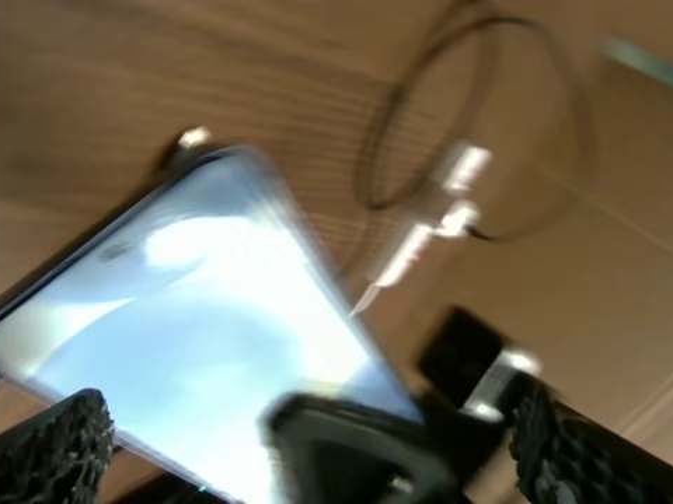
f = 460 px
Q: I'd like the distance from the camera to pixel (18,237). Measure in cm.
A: 19.2 cm
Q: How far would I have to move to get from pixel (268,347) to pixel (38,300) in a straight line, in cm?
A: 6.2 cm
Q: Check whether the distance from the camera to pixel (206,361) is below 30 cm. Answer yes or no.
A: Yes
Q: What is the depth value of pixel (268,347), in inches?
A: 5.4 in
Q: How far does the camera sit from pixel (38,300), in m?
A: 0.099 m
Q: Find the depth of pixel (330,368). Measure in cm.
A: 15.4 cm
